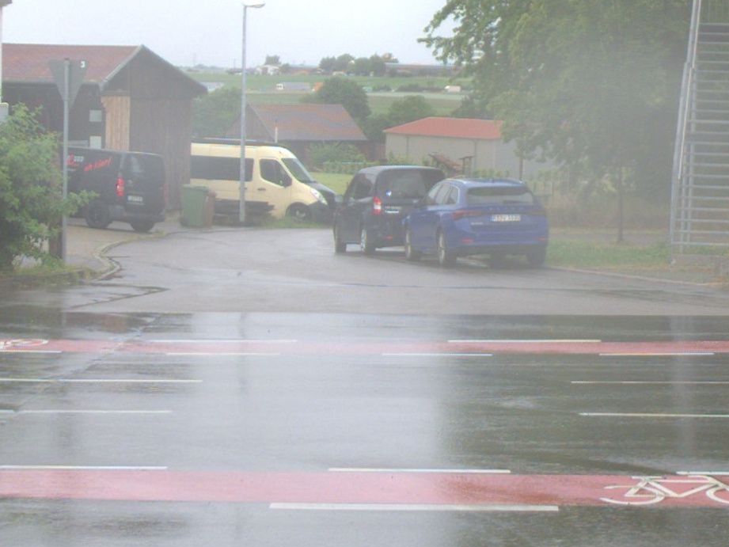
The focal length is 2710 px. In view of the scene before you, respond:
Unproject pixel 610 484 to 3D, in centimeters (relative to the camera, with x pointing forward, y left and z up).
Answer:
(1561, -141, -120)

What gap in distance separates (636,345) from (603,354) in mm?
967

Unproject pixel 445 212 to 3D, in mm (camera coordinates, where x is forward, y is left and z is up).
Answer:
(46958, -1402, 1047)

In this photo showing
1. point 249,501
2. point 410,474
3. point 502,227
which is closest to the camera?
point 249,501

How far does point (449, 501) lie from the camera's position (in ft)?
48.7

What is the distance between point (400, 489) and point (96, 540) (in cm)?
359

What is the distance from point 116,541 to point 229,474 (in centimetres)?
352

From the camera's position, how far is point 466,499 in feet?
48.7

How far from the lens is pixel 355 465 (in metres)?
16.2

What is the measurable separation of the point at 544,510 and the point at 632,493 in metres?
1.00

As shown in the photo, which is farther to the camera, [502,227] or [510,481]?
[502,227]

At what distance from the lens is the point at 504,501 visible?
14945mm

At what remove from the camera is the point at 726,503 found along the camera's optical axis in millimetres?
14739

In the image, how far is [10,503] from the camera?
567 inches

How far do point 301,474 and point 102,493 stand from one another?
1.51 meters

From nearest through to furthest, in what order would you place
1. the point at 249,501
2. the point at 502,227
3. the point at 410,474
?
the point at 249,501 → the point at 410,474 → the point at 502,227

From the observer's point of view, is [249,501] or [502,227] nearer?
[249,501]

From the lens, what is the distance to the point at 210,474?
51.8 feet

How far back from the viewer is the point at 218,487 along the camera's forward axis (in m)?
15.3

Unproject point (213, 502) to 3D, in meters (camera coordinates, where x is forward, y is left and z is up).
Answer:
(14.79, 0.83, -1.24)

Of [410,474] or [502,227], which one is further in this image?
[502,227]

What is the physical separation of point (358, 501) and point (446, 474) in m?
1.18

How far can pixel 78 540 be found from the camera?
40.1 ft
